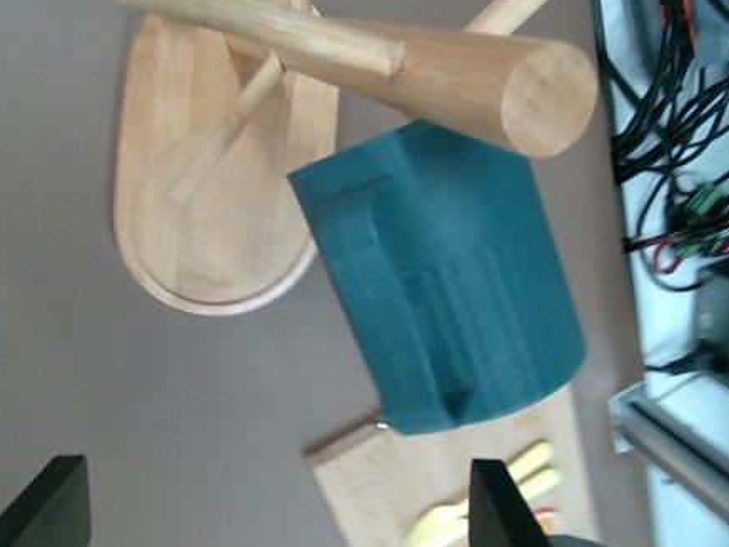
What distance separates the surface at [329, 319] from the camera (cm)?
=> 48.8 cm.
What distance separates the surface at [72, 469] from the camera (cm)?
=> 13.9 cm.
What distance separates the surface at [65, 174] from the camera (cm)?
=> 37.3 cm.
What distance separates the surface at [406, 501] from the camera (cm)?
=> 57.5 cm.
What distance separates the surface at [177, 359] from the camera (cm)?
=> 45.0 cm.
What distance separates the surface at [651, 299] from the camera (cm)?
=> 63.8 cm.
